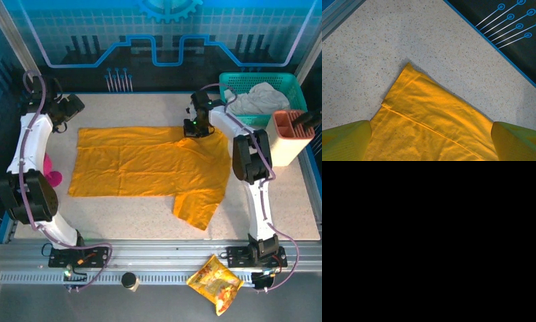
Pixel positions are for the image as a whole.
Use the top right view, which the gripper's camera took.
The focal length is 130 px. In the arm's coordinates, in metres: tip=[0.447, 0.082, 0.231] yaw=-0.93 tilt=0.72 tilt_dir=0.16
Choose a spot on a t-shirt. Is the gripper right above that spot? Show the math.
T-shirt: at (422, 114)
Where the gripper would land: (395, 109)
Gap right in the picture ~ 0.064 m
Gap up in the picture ~ -0.013 m
Picture right, in the arm's axes = (cos(yaw), sin(yaw)) = (cos(-0.93), sin(-0.93)) = (0.598, -0.802)
Picture up, in the arm's axes = (-sin(yaw), cos(yaw)) = (0.802, 0.598)
Move = gap right * picture right + gap up * picture up = 0.064 * (0.598, -0.802) + (-0.013) * (0.802, 0.598) = (0.028, -0.059) m
Target = tip + move = (0.447, 0.082) + (0.028, -0.059) = (0.475, 0.023) m
Distance to move = sqrt(0.028**2 + (-0.059)**2) = 0.065 m
Lined up (within 0.02 m)? 0.065 >= 0.02, so no
